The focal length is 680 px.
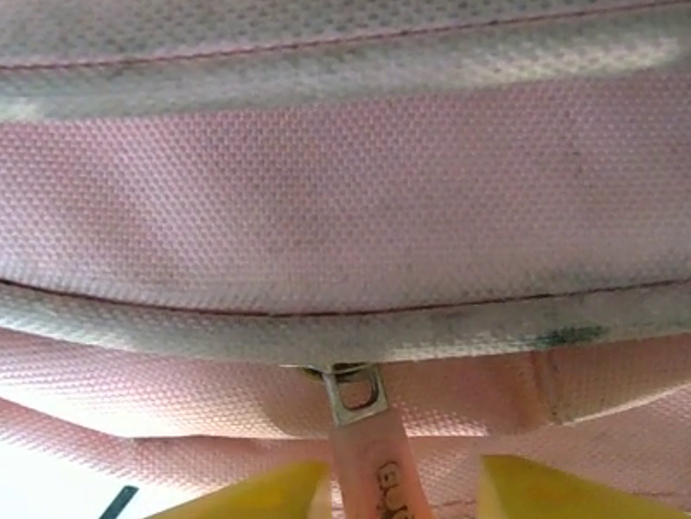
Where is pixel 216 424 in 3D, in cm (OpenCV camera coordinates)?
(-1.6, 2.0, 8.6)

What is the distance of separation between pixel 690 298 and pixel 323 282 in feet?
0.118

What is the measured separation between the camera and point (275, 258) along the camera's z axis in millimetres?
67

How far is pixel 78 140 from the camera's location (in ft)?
0.225

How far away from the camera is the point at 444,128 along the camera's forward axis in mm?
63

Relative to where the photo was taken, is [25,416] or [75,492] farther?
[75,492]

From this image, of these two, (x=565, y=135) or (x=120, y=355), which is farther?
(x=120, y=355)

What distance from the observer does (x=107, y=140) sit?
0.068m

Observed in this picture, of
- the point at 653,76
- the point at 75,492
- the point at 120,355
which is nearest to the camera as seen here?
the point at 653,76

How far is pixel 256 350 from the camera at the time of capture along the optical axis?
0.071 meters

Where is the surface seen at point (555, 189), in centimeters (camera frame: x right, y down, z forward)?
(2.0, -0.7, 6.3)

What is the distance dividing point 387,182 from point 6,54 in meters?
0.035

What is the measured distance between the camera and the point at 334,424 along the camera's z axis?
0.267 ft

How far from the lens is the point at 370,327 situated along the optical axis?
0.068 m

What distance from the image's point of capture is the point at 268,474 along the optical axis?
0.085 meters

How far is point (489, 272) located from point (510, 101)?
1.6 centimetres

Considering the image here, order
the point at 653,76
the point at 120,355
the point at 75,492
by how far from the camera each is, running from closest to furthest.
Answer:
1. the point at 653,76
2. the point at 120,355
3. the point at 75,492

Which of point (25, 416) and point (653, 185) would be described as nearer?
point (653, 185)

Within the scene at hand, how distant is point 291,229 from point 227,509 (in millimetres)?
33

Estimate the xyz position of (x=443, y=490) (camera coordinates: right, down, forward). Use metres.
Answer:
(0.014, 0.032, 0.095)

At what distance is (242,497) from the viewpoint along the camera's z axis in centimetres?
8.0

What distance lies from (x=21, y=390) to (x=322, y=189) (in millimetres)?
50

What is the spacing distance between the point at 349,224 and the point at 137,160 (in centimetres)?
2.2
